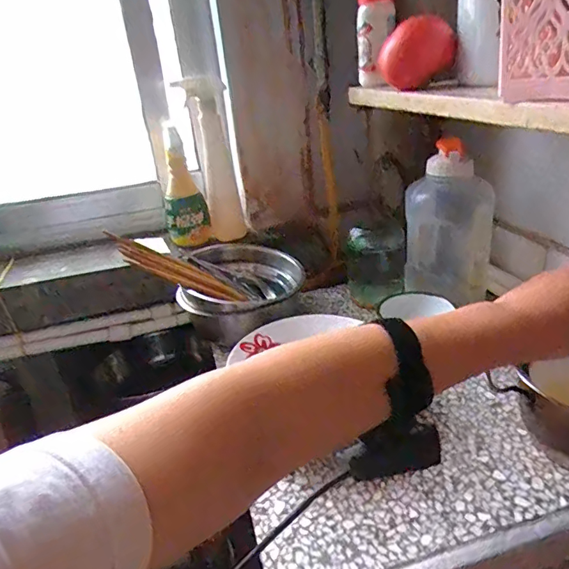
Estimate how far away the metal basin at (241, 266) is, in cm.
70.6
